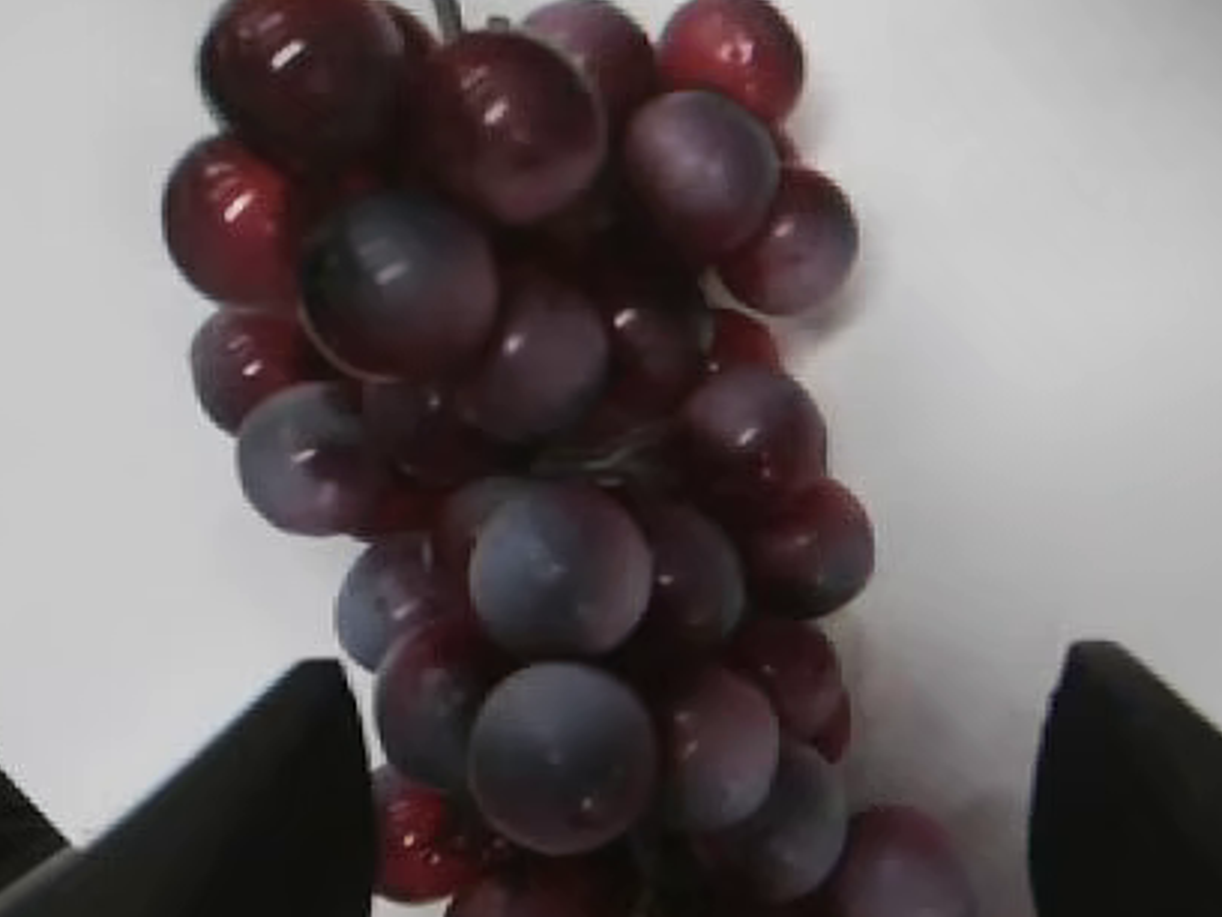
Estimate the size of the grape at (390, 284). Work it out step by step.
Actual span ≈ 1.5 cm
Edges: (304, 284), (495, 284)
Apparent span = 495 - 304 = 191 px
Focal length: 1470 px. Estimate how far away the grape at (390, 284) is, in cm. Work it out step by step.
Depth = focal length × actual span / apparent span = 1470 × 1.5 / 191 = 11.5 cm
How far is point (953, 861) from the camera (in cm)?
15.4
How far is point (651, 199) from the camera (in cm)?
13.9
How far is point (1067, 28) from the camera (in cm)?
18.2
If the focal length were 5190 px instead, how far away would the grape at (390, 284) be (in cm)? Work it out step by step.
Depth = focal length × actual span / apparent span = 5190 × 1.5 / 191 = 40.8 cm
